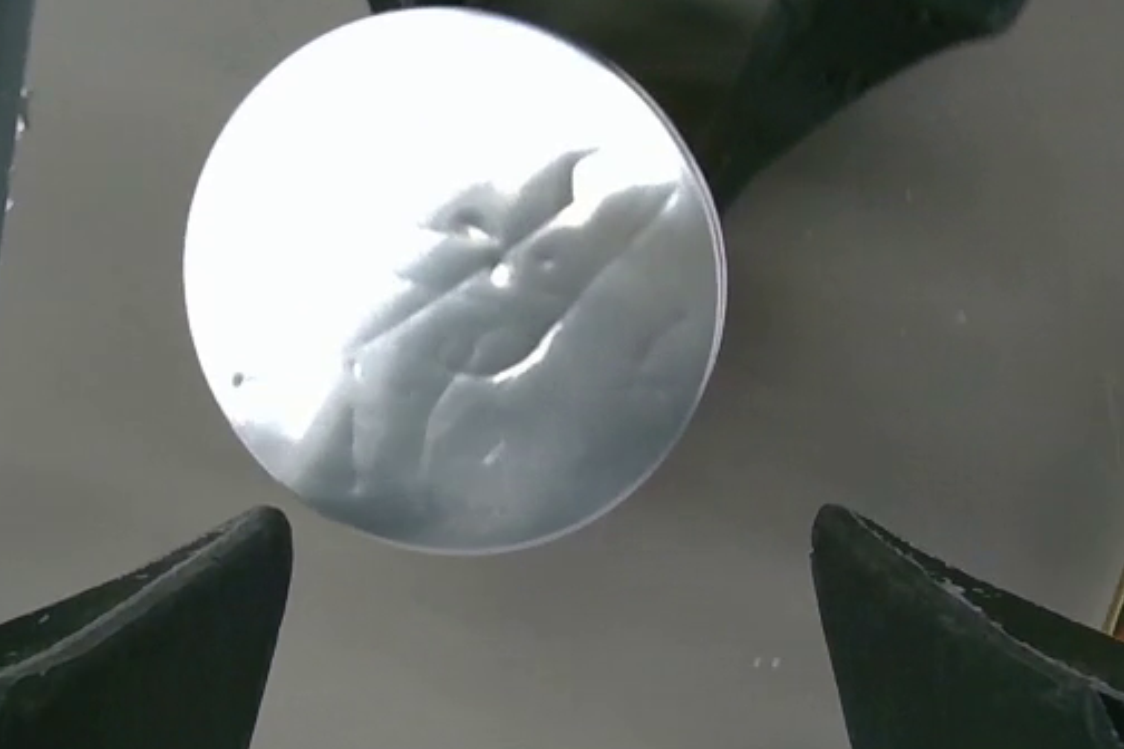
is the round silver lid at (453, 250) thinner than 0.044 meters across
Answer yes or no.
No
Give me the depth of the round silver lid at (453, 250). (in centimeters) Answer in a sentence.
The round silver lid at (453, 250) lies at roughly 13.1 centimeters from the camera.
